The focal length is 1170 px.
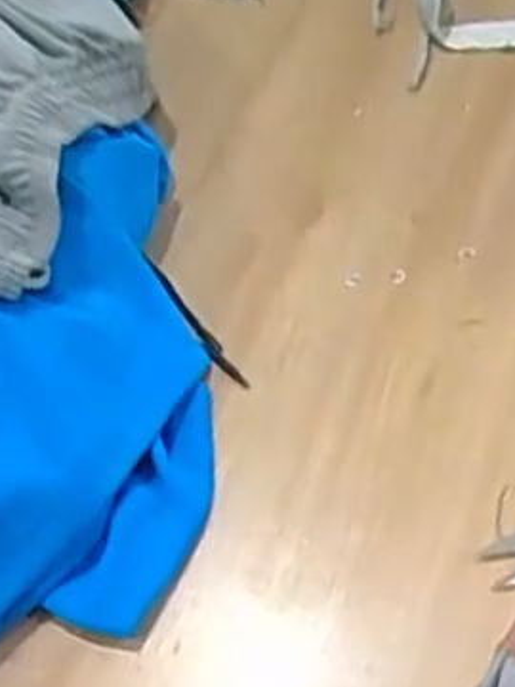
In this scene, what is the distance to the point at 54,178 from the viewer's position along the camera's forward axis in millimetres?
661

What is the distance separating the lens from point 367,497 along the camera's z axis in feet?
1.99

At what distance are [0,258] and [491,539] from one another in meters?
0.30

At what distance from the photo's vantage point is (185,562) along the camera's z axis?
23.38 inches

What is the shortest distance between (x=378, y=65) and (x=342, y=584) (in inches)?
16.54

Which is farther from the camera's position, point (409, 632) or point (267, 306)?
point (267, 306)

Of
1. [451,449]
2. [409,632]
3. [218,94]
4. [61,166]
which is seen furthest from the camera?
[218,94]

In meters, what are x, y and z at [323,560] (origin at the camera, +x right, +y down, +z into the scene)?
(0.033, 0.110, 0.587)

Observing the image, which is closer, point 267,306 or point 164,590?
point 164,590

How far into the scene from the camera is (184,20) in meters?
0.92

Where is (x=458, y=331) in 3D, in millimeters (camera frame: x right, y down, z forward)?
(115, -7, 667)

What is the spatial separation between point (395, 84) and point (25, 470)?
1.297ft

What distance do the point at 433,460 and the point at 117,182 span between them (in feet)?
0.86

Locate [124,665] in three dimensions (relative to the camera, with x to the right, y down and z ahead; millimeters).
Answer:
(-65, 157, 564)

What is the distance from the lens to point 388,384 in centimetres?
65.5

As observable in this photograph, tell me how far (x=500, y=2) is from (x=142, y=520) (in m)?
0.48

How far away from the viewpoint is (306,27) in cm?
89.0

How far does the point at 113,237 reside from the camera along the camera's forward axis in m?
0.70

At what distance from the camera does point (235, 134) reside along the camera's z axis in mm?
809

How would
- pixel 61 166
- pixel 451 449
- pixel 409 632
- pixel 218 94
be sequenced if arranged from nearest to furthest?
pixel 409 632 → pixel 451 449 → pixel 61 166 → pixel 218 94

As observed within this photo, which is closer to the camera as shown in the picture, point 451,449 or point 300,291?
point 451,449

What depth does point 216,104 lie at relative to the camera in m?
0.83

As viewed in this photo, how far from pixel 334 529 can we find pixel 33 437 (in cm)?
16.0
